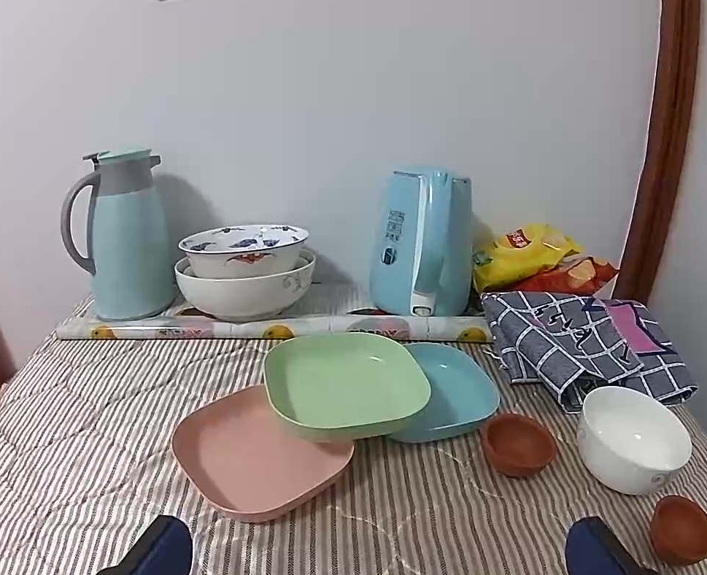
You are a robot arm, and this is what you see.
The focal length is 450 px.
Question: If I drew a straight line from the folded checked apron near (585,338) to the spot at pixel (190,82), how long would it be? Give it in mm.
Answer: 676

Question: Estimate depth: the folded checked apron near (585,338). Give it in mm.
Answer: 525

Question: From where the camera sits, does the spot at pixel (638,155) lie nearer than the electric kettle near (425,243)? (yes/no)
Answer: no

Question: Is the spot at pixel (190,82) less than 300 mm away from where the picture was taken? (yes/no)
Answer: no

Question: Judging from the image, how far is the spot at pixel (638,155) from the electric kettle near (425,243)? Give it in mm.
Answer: 509

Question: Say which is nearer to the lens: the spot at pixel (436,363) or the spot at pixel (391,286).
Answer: spot at pixel (436,363)

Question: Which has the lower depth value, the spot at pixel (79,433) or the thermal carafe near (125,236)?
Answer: spot at pixel (79,433)

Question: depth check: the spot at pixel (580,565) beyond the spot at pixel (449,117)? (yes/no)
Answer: no

